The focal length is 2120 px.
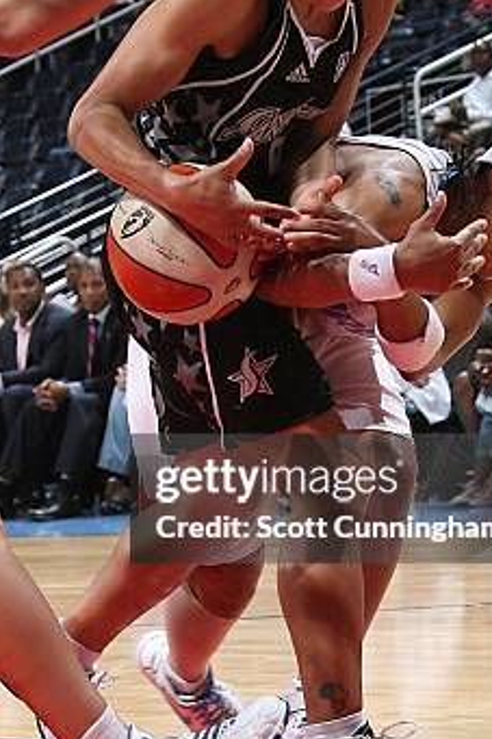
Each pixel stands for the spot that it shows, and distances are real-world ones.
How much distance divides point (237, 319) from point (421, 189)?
0.41 m

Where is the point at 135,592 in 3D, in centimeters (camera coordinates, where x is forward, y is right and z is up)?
(390, -20, -41)

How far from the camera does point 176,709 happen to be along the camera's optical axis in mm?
4228

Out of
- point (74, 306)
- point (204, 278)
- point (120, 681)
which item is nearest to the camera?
point (204, 278)

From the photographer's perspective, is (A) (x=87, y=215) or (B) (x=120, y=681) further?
(A) (x=87, y=215)

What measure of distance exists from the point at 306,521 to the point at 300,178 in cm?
61

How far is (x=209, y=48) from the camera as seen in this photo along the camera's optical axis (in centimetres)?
364

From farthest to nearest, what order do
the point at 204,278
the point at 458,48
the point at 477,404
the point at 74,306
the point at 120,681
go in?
the point at 458,48 > the point at 74,306 > the point at 477,404 > the point at 120,681 > the point at 204,278

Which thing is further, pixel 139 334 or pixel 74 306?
pixel 74 306

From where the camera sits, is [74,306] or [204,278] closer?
[204,278]

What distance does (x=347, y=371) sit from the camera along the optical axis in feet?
12.7

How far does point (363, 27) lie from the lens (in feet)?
12.5

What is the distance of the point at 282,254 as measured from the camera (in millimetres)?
3583

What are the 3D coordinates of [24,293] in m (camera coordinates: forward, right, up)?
(11.24, -1.17, 0.40)

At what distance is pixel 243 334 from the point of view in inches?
147

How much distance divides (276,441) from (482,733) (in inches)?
33.9

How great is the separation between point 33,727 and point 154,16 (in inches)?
67.1

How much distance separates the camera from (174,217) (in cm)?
352

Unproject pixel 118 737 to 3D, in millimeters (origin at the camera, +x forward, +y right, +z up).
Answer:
(3198, -192, -551)

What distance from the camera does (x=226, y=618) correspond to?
13.5ft

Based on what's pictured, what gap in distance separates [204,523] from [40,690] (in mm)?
800

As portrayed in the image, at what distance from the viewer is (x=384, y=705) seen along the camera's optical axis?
4648 mm

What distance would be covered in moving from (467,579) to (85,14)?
16.1ft
